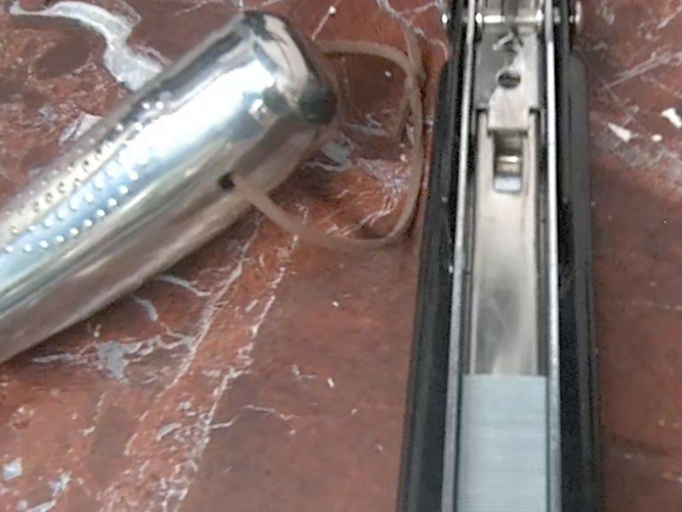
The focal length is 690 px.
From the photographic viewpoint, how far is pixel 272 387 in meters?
0.15

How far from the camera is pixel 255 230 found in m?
0.17

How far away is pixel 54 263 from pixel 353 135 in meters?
0.07

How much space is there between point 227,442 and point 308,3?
0.351ft

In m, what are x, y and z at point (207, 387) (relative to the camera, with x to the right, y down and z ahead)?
(-0.026, 0.026, 0.154)

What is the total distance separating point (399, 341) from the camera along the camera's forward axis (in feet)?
0.46

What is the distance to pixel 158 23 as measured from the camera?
8.20 inches

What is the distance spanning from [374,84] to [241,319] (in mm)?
60

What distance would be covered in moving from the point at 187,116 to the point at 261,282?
0.04 metres

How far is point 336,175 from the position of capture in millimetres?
163

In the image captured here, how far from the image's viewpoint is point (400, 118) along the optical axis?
0.16 m

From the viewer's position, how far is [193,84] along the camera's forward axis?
5.42 inches

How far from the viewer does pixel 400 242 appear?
150 millimetres

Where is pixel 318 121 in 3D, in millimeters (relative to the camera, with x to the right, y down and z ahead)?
(-3, -24, 139)

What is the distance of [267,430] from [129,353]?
3.9cm

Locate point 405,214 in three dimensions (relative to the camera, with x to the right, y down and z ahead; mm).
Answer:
(15, -8, 150)

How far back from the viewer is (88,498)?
154 millimetres
